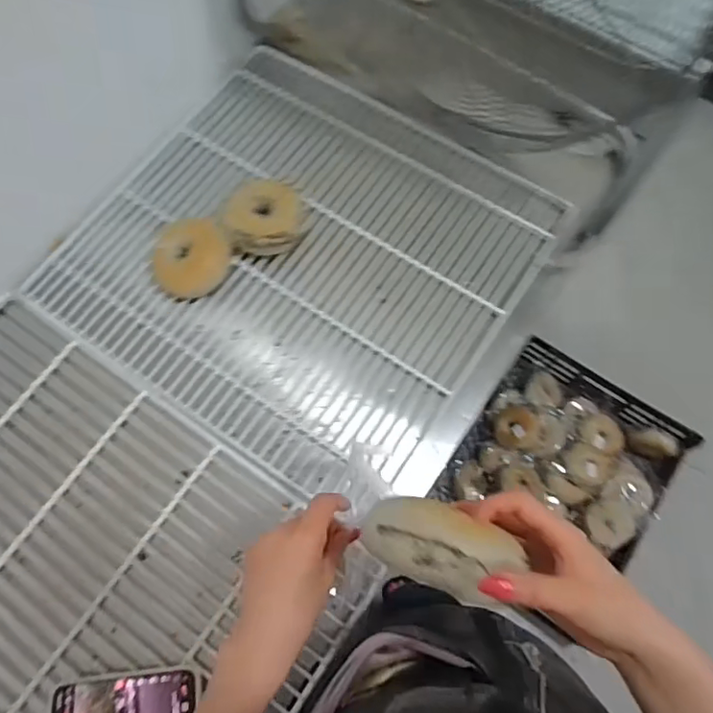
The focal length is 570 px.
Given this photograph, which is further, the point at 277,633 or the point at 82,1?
the point at 82,1

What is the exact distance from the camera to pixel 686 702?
0.337 metres

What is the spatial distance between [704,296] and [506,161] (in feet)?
5.420

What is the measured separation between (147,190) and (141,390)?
29.5 cm

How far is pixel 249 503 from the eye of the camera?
26.51 inches

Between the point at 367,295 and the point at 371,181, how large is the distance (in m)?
0.175

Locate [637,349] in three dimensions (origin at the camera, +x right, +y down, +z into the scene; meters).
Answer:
(1.177, -0.028, 2.371)

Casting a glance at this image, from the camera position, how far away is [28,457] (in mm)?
706

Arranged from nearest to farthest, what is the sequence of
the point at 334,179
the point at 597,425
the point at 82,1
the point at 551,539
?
the point at 551,539 < the point at 82,1 < the point at 334,179 < the point at 597,425

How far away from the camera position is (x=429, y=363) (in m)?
0.723

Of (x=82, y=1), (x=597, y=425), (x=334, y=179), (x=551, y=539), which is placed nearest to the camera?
(x=551, y=539)

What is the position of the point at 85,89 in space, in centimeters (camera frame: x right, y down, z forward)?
(-34.8, -34.3, 74.2)

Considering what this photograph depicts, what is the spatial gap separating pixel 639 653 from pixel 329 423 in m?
0.428

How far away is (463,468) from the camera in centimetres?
137.3

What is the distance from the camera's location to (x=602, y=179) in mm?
805

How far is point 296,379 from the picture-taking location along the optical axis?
28.48 inches

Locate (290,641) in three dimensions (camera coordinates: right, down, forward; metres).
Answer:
(-0.044, 0.191, 0.389)

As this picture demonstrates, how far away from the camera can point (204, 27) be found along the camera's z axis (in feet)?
2.699

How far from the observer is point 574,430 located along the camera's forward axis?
1.396 metres

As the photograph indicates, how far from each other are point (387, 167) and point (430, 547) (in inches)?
24.44

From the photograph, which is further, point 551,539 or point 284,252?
point 284,252

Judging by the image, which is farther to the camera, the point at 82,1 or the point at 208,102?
the point at 208,102

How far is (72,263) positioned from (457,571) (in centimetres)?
68.1
